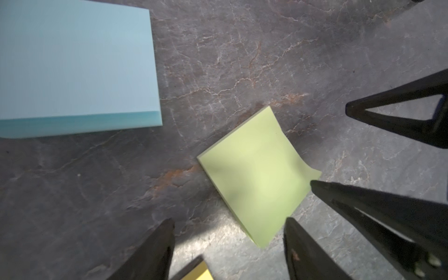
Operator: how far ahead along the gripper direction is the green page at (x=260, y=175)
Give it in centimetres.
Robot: about 5.0 cm
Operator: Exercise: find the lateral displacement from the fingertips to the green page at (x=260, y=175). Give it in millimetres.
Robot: 31 mm right
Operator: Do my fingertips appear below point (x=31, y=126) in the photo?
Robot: yes
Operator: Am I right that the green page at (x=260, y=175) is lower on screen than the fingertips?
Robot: no
